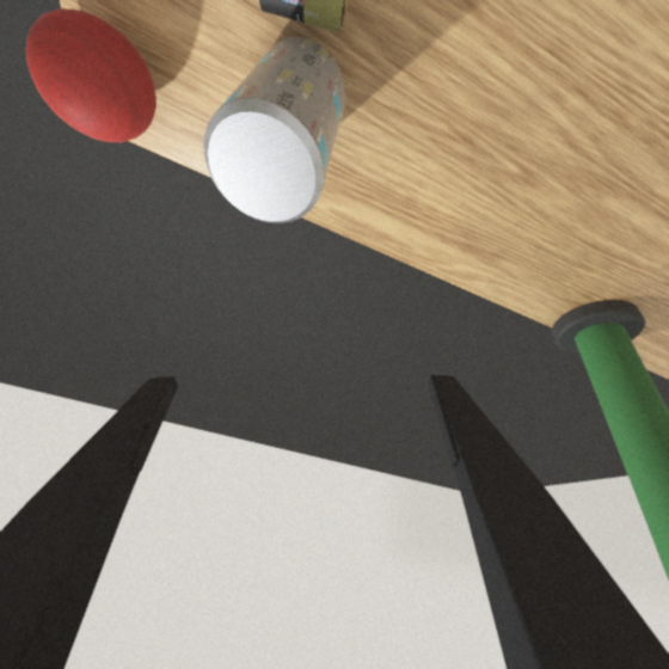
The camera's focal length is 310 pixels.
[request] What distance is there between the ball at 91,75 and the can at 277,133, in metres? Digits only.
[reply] 0.143
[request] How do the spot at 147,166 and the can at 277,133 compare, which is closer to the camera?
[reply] can at 277,133
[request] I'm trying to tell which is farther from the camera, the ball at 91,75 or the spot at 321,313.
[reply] spot at 321,313
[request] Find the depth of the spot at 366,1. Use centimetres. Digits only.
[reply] 19.6
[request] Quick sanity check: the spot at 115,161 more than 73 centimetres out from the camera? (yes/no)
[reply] Yes.
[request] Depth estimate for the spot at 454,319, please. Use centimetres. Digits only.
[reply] 172.7
